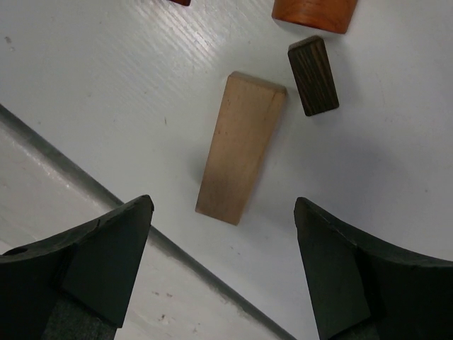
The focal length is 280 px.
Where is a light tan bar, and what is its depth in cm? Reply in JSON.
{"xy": [241, 147], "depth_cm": 15.5}
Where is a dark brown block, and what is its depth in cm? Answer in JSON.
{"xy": [313, 76], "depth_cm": 11.8}
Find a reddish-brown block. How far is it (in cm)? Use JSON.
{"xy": [313, 11], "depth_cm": 11.4}
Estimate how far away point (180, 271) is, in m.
0.23
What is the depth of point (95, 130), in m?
0.18
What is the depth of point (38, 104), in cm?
18.1
